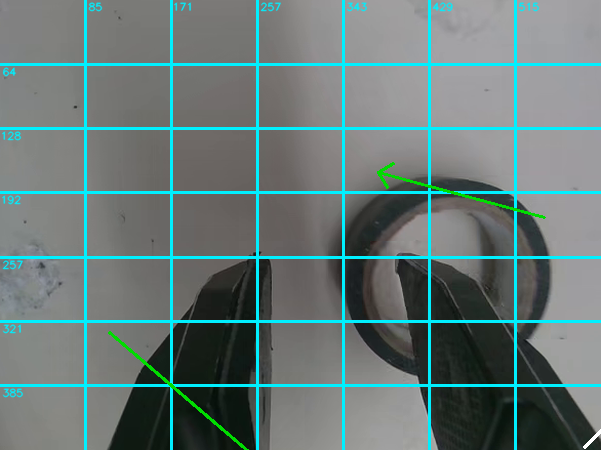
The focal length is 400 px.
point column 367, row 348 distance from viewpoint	0.113 metres
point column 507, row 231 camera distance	0.100 metres
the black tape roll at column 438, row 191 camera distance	0.100 metres
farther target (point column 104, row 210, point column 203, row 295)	Point column 104, row 210
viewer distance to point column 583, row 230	0.113 metres
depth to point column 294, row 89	0.103 metres
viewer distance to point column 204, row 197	0.107 metres
